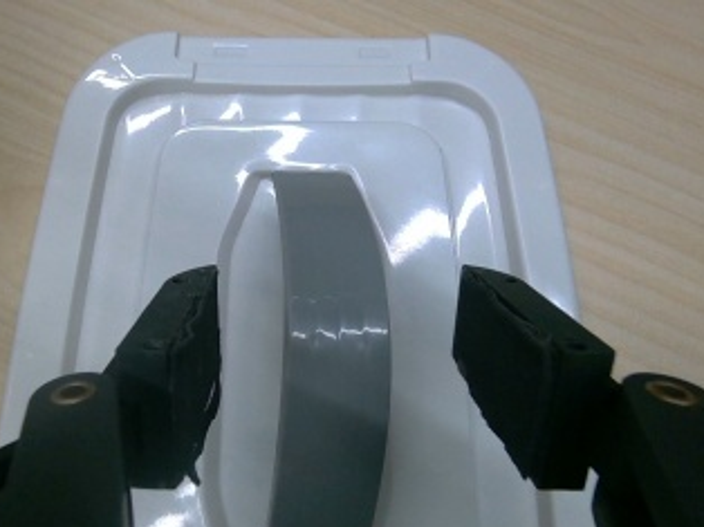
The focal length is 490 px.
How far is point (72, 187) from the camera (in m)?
0.16
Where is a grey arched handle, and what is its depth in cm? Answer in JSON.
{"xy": [337, 353], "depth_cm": 10.6}
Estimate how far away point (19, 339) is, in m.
0.15
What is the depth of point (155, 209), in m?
0.17
